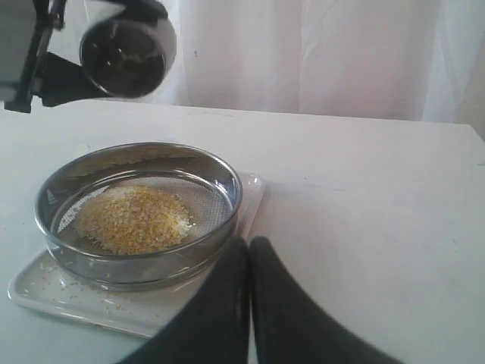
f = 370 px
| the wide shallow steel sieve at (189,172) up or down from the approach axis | Down. |
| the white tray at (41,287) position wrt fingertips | Left 17.9 cm, down 14.6 cm and forward 18.0 cm. |
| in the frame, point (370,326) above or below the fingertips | Below. |
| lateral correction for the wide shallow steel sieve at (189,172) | Left. |
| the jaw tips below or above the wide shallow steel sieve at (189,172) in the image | Below. |
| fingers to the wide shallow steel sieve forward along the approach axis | 33.6 cm. |
